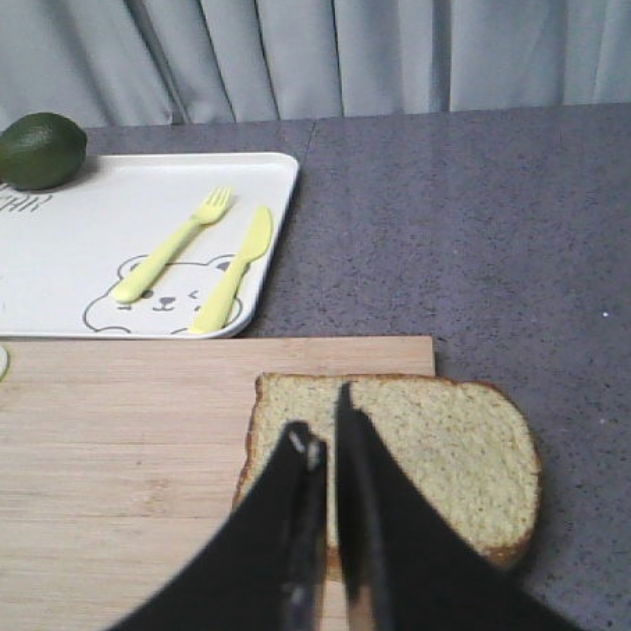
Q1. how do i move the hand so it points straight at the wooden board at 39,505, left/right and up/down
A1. 5.7 inches left and 6.3 inches down in the gripper's frame.

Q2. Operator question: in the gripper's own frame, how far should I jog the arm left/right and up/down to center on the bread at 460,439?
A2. The sideways and vertical offset from the gripper's axis to the bread at 460,439 is 2.6 inches right and 4.7 inches down.

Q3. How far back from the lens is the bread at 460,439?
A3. Around 13.3 inches.

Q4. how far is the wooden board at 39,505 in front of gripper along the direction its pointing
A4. 7.5 inches from the fingertips.

